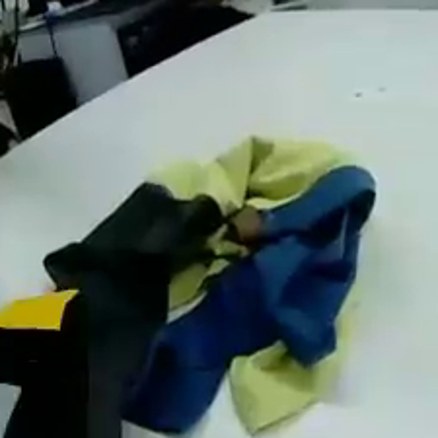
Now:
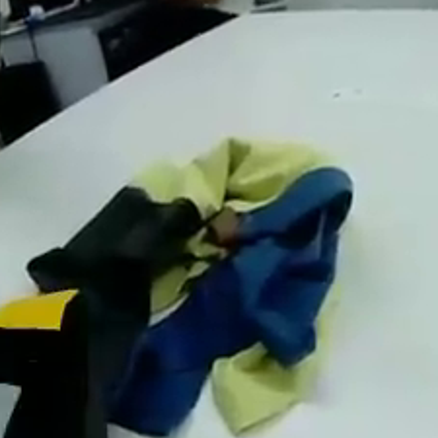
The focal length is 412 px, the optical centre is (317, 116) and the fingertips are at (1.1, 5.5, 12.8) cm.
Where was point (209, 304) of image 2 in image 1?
[229, 301]
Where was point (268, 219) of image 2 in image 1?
[290, 217]
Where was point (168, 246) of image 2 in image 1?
[188, 243]
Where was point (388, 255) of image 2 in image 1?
[408, 256]
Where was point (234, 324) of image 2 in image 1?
[255, 321]
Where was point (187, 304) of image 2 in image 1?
[206, 301]
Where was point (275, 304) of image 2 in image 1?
[297, 302]
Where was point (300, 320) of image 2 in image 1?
[321, 318]
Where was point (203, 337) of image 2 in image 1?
[223, 335]
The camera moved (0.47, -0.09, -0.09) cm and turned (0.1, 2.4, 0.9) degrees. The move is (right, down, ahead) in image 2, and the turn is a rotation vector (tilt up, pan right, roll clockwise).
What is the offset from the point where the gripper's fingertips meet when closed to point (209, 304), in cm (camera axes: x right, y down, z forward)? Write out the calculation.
In image 1: (229, 301)
Lens distortion: too large to triangulate
Depth by eye: about 23.6 cm
Right of the camera: about -6.9 cm
Down from the camera: about 12.0 cm
From the fingertips = (right, down, depth) - fingertips = (-6.9, 12.0, 23.6) - (1.1, 5.5, 12.8) = (-8.0, 6.5, 10.8) cm
Between the fingers? no
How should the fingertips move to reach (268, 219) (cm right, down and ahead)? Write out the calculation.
In image 1: (290, 217)
Lens distortion: small
Without the rotation = (290, 217) rotated by (-0.1, -2.4, -0.9) degrees = (274, 219)
Shift in x = 274 - 268 = 6 px, too small to triangulate
Depth by eye: about 23.9 cm
Right of the camera: about -2.9 cm
Down from the camera: about 6.2 cm
From the fingertips = (right, down, depth) - fingertips = (-2.9, 6.2, 23.9) - (1.1, 5.5, 12.8) = (-4.0, 0.7, 11.1) cm
Between the fingers? no
